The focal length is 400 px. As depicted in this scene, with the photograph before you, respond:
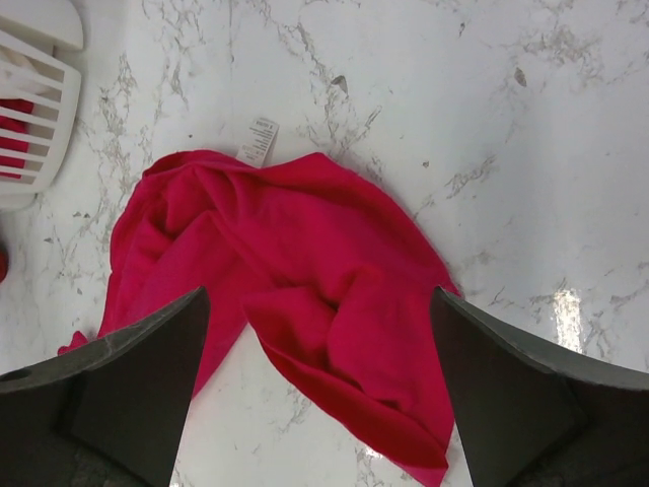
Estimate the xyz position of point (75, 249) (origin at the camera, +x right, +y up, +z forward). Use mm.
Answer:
(-296, -6, 471)

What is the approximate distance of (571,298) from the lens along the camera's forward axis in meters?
0.242

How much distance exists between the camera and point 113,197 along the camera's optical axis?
1.449 ft

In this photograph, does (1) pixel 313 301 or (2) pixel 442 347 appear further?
(1) pixel 313 301

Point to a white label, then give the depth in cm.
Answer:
(260, 141), 35.1 cm

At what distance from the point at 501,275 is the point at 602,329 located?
0.209 feet

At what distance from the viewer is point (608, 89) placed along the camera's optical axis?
23.6 centimetres

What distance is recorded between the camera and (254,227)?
0.972 feet

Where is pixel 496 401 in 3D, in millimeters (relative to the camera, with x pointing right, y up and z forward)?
(42, -38, 95)

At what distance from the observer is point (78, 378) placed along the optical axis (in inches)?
2.85

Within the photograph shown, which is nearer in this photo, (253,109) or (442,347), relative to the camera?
(442,347)

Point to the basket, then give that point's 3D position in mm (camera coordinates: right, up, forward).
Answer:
(35, 91), at (-310, 165, 423)

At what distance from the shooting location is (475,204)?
269 millimetres

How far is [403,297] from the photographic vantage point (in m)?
0.251

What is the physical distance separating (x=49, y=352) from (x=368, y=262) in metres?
0.462

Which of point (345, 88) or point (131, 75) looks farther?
point (131, 75)

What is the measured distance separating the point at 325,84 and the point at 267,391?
26.3 centimetres

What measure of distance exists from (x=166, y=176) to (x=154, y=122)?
0.117 metres

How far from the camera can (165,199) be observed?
0.343m
